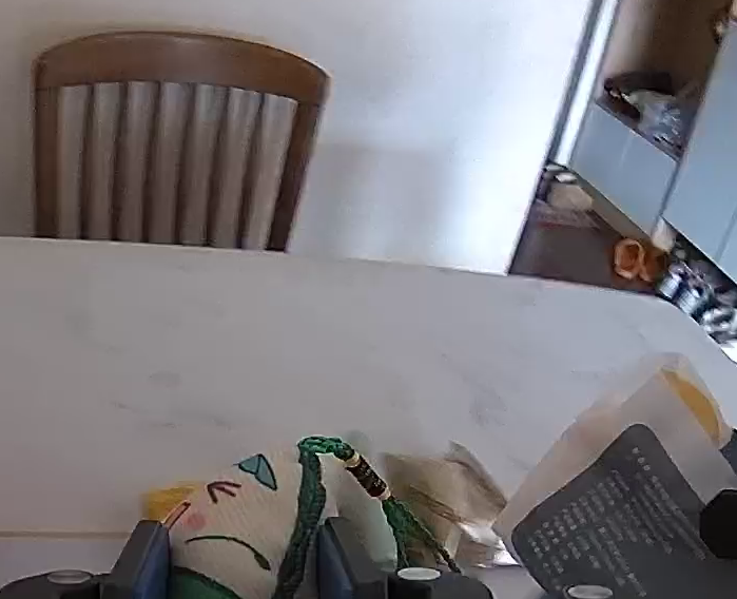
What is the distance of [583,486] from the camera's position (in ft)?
0.73

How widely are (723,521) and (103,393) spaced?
0.39m

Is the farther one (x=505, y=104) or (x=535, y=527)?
(x=505, y=104)

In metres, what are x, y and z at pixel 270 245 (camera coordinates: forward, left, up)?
(1.330, 0.165, 0.092)

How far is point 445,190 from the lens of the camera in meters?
1.52

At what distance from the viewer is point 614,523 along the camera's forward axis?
0.702ft

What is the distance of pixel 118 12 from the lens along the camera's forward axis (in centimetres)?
112.6

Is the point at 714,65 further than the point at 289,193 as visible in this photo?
Yes

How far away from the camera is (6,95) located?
1.13 m

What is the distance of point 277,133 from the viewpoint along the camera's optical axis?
125.2 cm

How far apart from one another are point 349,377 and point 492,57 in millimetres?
1002

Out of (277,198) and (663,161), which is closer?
(277,198)

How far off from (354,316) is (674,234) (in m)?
2.48

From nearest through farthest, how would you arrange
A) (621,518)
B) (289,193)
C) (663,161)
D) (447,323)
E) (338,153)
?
(621,518) → (447,323) → (289,193) → (338,153) → (663,161)

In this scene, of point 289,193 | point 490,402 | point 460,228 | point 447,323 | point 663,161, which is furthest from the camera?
point 663,161

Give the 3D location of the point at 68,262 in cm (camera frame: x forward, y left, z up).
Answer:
(58.8, 23.4, 3.1)

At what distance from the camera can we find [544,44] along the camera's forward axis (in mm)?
1408

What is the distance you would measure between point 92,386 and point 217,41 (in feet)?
2.59

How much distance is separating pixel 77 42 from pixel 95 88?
9.0 cm

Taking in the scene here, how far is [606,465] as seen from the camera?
220 millimetres

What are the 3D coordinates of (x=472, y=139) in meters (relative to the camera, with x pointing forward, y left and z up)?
(1.473, -0.202, 0.301)

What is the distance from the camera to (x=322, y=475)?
0.513 ft

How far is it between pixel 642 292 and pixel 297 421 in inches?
93.41
